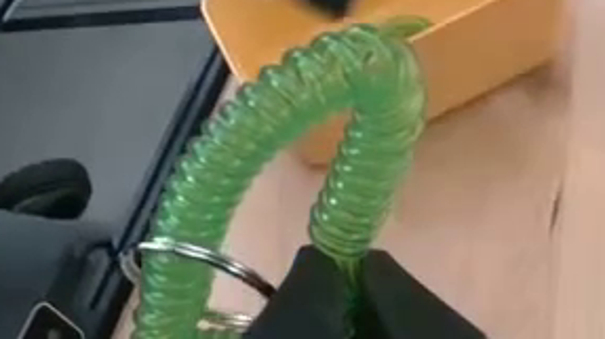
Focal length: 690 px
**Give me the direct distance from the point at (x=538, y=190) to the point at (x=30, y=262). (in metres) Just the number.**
0.484

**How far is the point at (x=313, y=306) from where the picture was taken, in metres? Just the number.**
0.084

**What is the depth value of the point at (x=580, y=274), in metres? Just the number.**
0.334

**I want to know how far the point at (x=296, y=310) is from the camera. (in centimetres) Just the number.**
8.2

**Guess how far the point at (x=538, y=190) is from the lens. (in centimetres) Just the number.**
37.0

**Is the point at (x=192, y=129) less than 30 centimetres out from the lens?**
no

